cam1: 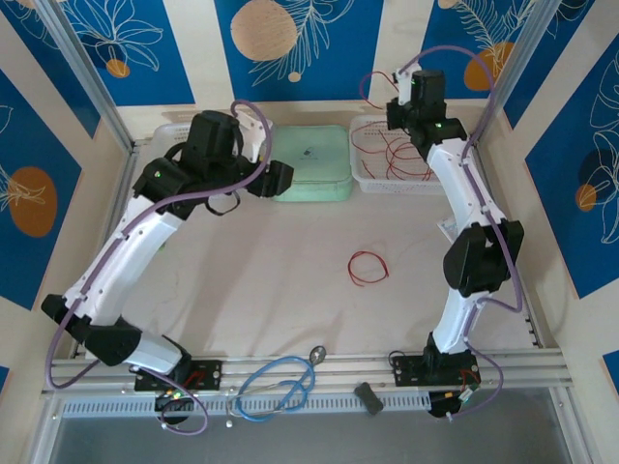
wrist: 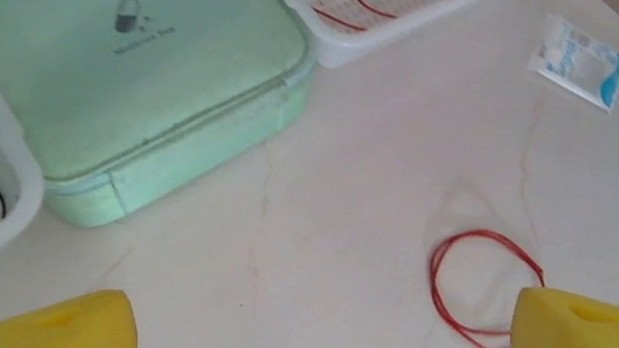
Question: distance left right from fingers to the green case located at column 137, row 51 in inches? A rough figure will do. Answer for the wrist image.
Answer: 6 left

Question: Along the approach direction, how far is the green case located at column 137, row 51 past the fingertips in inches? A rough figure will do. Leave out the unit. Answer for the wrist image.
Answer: 13

